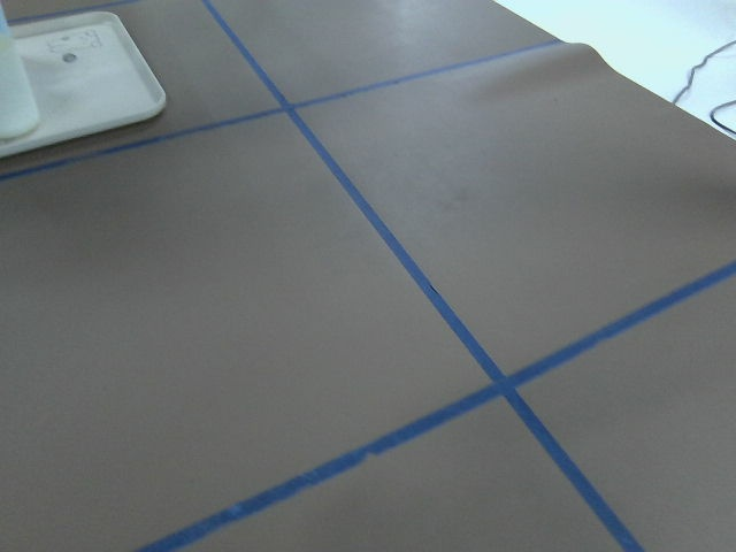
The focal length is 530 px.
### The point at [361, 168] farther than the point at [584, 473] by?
Roughly 0.21 m.

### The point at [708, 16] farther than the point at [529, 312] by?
Roughly 0.65 m.

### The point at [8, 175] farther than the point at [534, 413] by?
Roughly 0.17 m.

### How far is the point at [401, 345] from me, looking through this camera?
Around 0.38 m.

